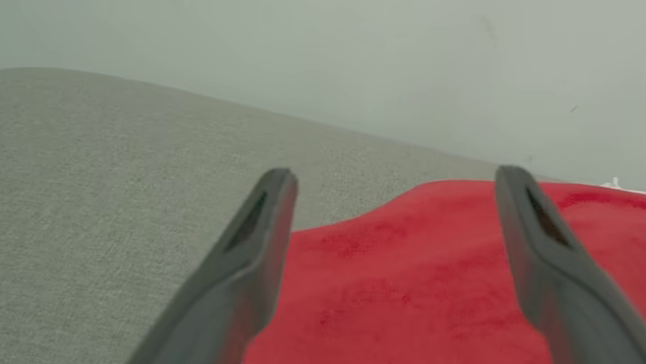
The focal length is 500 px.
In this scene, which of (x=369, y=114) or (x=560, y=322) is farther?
(x=369, y=114)

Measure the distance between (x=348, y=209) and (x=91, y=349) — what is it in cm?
16.5

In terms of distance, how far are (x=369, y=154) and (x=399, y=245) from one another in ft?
0.492

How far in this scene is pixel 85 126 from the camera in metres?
0.378

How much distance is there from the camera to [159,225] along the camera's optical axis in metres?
0.293

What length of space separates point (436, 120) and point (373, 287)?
0.496 meters

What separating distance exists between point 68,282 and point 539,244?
0.235 m

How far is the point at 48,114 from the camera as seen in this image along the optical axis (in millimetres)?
387

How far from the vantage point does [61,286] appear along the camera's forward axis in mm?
250

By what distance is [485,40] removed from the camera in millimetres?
641

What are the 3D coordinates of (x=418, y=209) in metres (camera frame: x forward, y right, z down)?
(0.301, 0.059, 0.017)

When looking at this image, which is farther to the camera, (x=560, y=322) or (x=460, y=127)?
(x=460, y=127)

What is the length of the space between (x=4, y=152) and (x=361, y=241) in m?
0.238

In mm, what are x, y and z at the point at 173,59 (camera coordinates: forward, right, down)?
(712, -207, -172)

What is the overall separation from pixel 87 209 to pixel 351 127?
47.1cm

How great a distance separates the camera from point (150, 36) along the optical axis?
69.9 cm

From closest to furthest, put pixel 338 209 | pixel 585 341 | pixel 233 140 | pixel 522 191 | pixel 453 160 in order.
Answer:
pixel 585 341 < pixel 522 191 < pixel 338 209 < pixel 233 140 < pixel 453 160

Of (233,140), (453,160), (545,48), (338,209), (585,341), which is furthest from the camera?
(545,48)

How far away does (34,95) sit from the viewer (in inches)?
16.26

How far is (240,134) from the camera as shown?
40.3 cm

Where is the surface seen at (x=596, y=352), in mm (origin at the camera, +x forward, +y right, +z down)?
(63, 36, 23)

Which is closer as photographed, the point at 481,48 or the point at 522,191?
the point at 522,191

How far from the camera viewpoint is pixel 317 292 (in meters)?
0.248
